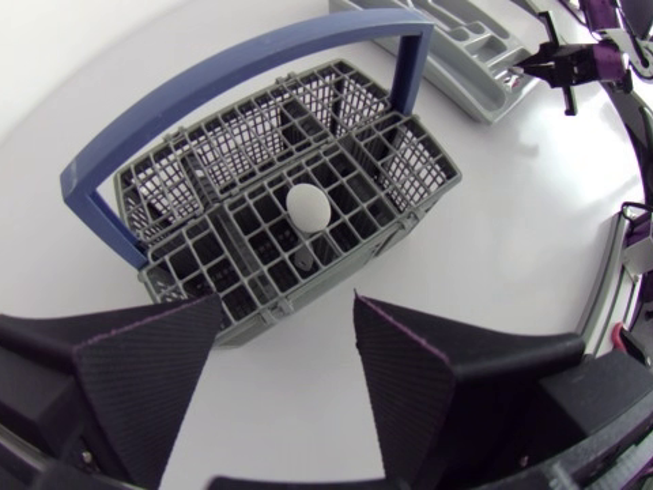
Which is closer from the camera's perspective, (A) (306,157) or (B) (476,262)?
(A) (306,157)

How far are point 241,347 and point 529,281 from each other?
0.327m

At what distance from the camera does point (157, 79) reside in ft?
1.212

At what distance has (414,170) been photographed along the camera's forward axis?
0.690 ft

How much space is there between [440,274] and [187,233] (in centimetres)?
24.4

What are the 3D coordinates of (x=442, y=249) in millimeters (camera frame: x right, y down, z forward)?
(124, 6, 314)

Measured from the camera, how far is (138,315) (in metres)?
0.063

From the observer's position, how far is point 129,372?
0.173ft

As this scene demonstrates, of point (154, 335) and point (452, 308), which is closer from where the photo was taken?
point (154, 335)

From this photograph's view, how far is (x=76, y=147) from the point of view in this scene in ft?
1.068

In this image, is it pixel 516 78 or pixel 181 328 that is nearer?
pixel 181 328

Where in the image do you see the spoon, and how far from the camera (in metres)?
(308, 208), 0.166 metres

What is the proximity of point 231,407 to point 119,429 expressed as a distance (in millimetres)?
239

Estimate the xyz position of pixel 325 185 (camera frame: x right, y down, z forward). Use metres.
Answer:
(0.000, -0.041, 0.213)

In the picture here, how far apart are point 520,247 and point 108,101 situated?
62.0 cm

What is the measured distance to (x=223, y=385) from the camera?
0.257 meters

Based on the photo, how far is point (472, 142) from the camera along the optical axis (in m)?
0.363

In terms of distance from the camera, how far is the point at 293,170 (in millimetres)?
196
